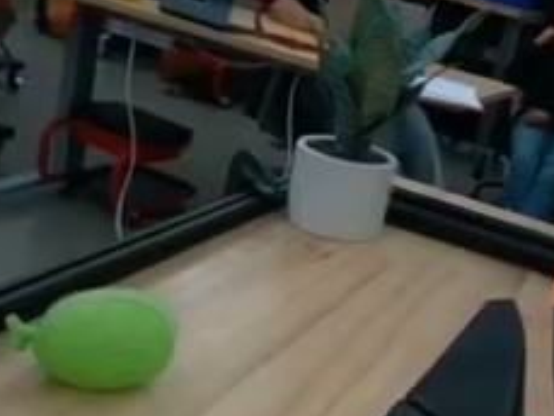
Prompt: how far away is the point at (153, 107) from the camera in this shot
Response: 3.82 m

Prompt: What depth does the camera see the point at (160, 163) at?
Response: 3.29 m

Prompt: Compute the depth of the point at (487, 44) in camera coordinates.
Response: 3.74 m

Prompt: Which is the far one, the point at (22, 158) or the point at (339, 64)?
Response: the point at (22, 158)

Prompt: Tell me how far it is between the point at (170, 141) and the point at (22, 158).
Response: 0.71 m

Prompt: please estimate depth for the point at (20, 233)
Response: 2.75 m

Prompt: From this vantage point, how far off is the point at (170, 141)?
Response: 3.01 m

